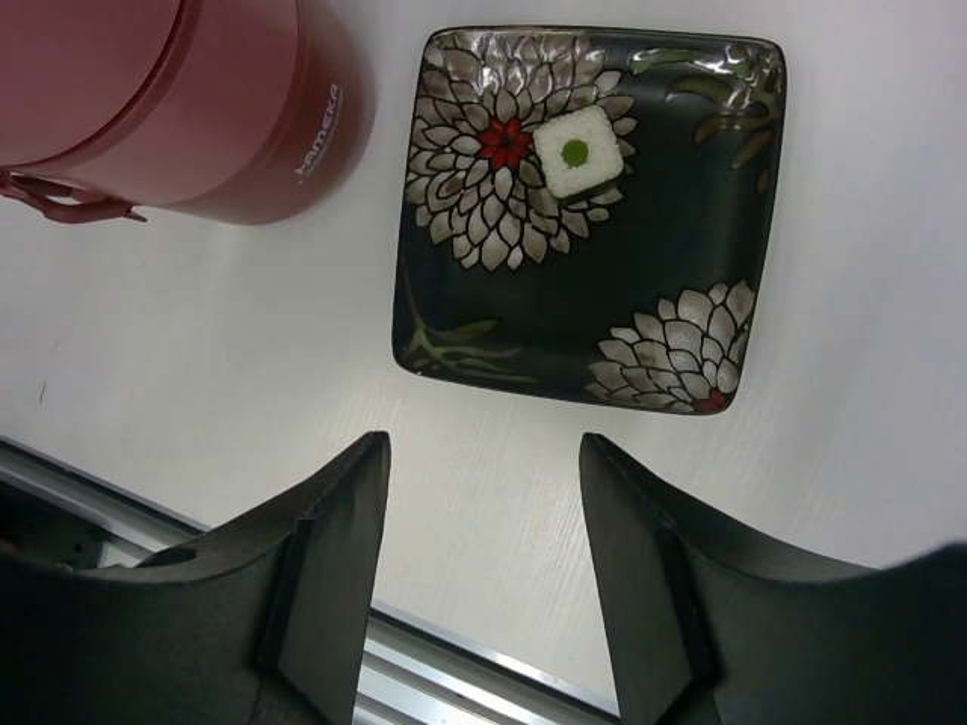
[request] To centre the handle in the photo, should the camera be panned left or right?
[reply] Left.
[request] If this photo were printed on thin paper and viewed from the back against a light, which side would the handle be on, right or left?
[reply] Right.
